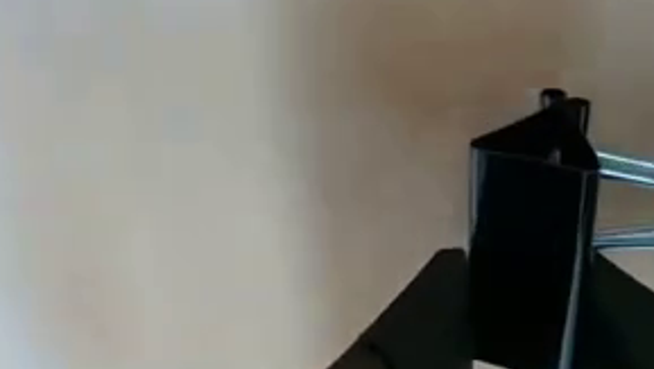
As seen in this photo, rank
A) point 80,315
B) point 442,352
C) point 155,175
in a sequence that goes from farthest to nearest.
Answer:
point 80,315 → point 155,175 → point 442,352

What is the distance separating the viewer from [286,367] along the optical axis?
0.488ft

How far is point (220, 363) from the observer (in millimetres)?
156

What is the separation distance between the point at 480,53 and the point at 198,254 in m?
0.07

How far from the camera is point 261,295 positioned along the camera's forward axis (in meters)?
0.14

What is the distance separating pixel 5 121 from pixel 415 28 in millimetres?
83

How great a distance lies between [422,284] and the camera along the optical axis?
0.299ft

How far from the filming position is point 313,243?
132mm

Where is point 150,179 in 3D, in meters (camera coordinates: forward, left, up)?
(0.140, 0.031, 0.001)

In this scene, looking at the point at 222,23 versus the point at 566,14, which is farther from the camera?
the point at 222,23

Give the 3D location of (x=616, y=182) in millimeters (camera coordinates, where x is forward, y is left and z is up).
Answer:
(103, -43, 0)

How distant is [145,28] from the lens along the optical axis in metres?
0.12

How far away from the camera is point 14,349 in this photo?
179mm

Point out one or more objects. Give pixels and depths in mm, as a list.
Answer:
- black binder clip (535, 254): 91 mm

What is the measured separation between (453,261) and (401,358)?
0.100 ft

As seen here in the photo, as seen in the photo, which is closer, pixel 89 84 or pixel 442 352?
pixel 442 352

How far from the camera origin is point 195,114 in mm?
129

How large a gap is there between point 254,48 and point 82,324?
8.0 cm
